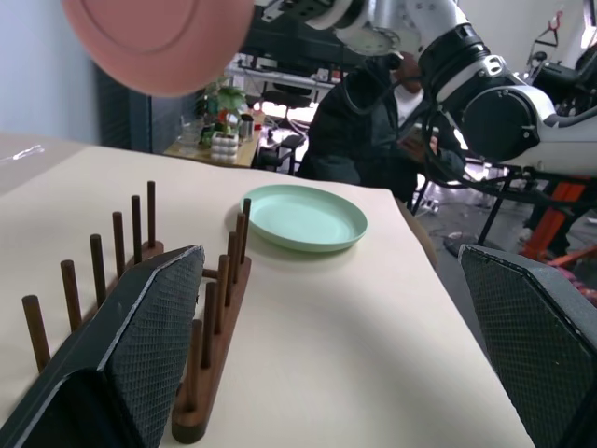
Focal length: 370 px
The spot at pixel (295, 286) or the person at (373, 131), farther from camera?
The person at (373, 131)

The spot at pixel (461, 321) or the spot at pixel (446, 46), farther from camera?
The spot at pixel (461, 321)

The spot at pixel (319, 231) or the spot at pixel (320, 377), farther from camera?
The spot at pixel (319, 231)

The spot at pixel (477, 115) or the spot at pixel (409, 255), farther from camera?
The spot at pixel (409, 255)

In three-dimensional space, how far apart are the person at (373, 131) and the spot at pixel (461, 321)?
85 centimetres

